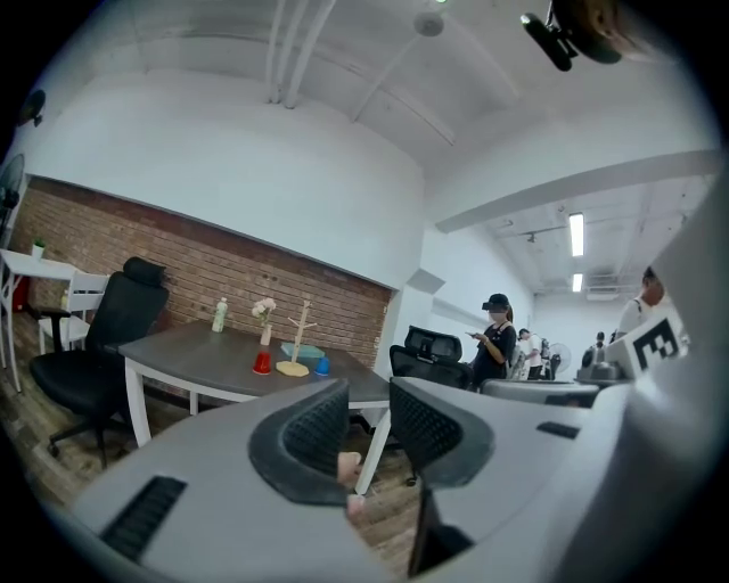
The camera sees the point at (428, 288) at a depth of one hundred sixty-six centimetres.
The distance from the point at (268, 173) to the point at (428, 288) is one hundred seventy-five centimetres.
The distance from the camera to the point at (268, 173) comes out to one hundred six centimetres.
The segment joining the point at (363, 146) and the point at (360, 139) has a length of ten centimetres.
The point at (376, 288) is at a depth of one hundred sixty-four centimetres.
